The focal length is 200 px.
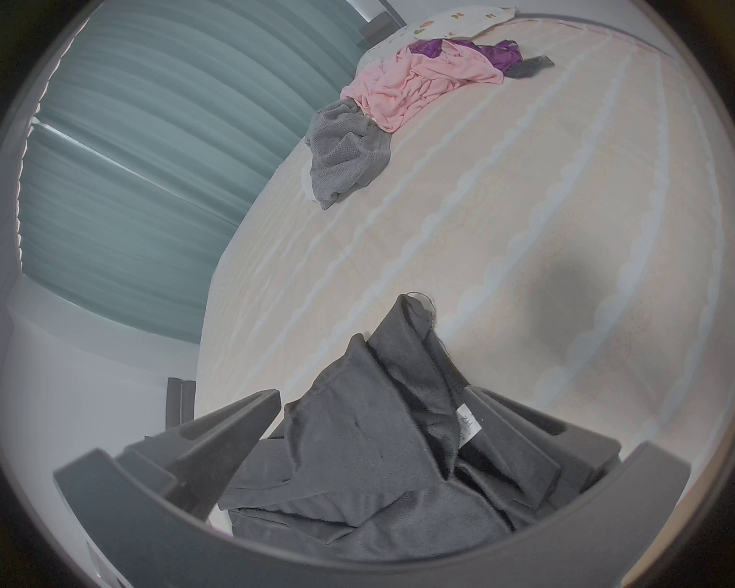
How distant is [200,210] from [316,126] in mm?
1454

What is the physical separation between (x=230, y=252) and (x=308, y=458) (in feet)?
3.447

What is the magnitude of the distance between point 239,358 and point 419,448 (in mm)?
401

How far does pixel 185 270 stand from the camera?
1.332 meters

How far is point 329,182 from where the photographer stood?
28.4 cm

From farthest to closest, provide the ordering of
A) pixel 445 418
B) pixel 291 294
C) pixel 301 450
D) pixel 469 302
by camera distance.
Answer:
1. pixel 291 294
2. pixel 301 450
3. pixel 469 302
4. pixel 445 418

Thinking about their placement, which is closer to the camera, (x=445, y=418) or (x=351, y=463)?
(x=445, y=418)

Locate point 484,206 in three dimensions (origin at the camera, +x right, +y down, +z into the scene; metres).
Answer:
(0.101, -0.075, 0.147)

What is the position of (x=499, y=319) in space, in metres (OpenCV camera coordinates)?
(0.089, 0.017, 0.118)

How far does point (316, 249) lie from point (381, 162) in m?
0.159

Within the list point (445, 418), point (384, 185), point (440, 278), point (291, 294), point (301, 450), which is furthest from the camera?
point (291, 294)

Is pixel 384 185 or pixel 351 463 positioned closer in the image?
pixel 351 463

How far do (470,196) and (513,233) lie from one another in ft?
0.185

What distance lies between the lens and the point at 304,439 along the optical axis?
180 mm

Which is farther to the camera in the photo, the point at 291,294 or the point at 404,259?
the point at 291,294

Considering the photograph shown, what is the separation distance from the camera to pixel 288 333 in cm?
27.0

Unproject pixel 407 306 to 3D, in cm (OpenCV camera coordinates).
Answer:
(3.1, 1.0, 15.1)

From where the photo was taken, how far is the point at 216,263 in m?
1.425

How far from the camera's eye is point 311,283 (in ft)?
0.888

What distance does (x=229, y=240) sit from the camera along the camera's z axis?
1347 millimetres

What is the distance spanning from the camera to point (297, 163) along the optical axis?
24.58 inches

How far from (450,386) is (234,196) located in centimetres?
161.6

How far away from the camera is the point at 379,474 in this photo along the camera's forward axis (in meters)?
0.125
